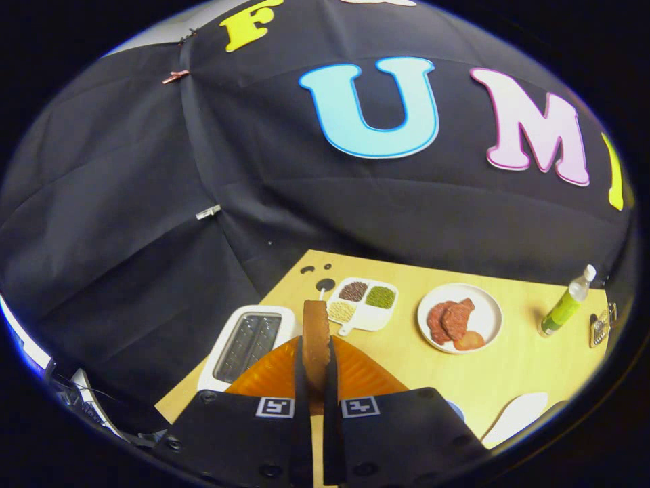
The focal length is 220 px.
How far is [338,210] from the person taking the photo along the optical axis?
26.12 inches

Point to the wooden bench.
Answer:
(489, 379)

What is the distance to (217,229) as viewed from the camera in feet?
2.65

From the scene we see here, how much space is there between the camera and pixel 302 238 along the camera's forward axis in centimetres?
80.2

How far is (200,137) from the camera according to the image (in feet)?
2.15

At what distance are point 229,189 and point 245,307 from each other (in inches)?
23.62

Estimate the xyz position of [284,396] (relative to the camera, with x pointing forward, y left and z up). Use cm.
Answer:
(6.9, 1.6, -7.2)

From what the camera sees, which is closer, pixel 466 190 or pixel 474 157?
pixel 474 157

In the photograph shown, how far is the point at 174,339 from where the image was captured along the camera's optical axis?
60.0cm

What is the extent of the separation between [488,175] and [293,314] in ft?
1.81

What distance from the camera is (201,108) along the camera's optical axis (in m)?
0.59

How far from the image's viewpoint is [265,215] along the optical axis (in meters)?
0.80

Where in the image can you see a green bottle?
(567,305)

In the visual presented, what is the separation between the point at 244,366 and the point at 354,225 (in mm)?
534

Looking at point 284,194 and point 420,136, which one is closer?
point 420,136

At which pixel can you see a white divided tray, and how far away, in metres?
(363,305), 0.493 metres

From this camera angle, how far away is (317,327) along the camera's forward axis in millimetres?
130

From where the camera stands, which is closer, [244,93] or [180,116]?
[244,93]

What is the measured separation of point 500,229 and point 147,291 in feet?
3.53

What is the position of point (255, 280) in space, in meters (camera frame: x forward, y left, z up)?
(0.928, 0.304, -0.184)

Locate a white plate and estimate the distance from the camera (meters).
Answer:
(482, 315), 0.395 meters
